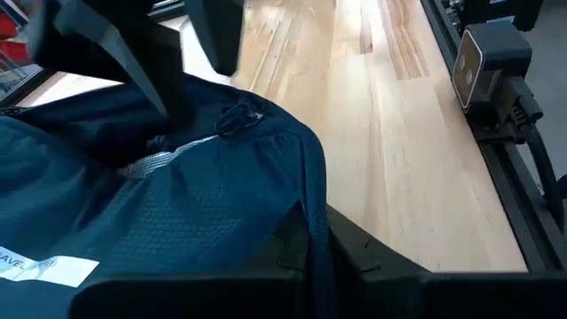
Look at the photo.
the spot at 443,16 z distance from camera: 318 mm
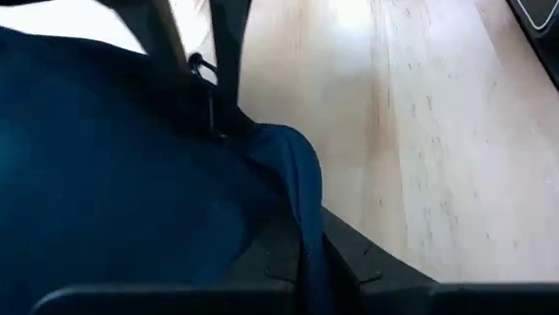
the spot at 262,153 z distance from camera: 124 mm
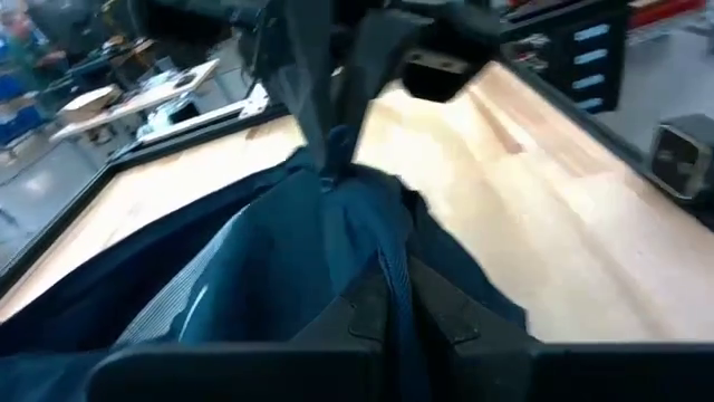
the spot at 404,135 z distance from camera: 473 mm
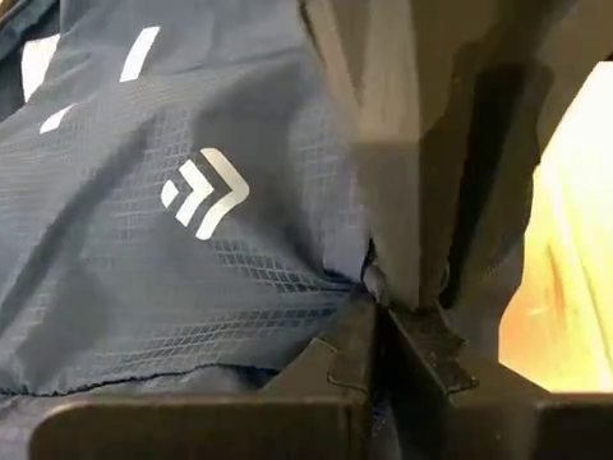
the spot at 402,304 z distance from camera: 89 mm
